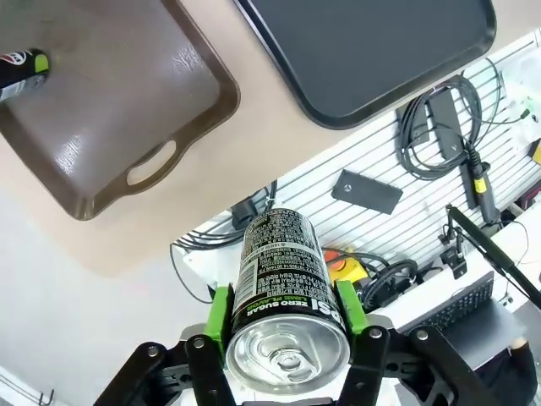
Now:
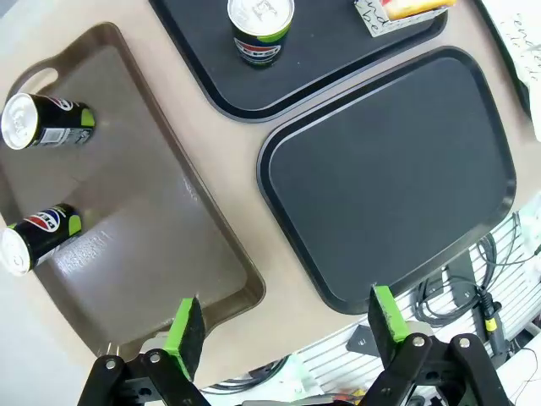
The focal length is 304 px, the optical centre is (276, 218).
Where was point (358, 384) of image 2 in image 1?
[346, 242]
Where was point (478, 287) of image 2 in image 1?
[465, 140]
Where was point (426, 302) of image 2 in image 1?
[412, 148]
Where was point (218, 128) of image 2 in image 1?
out of view
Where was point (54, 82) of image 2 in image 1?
out of view
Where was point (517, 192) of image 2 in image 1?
[498, 32]
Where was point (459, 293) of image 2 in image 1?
[446, 144]
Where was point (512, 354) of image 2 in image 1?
[503, 226]
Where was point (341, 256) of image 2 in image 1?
[318, 64]
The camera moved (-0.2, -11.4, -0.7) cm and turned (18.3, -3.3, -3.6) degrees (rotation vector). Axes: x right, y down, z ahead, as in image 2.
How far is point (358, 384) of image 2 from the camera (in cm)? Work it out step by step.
In image 1: (346, 242)
Lens distortion: too large to triangulate
Depth by eye ≈ 62.4 cm
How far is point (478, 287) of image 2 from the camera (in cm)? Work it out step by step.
In image 1: (465, 140)
Lens distortion: too large to triangulate
Depth by eye ≈ 56.0 cm
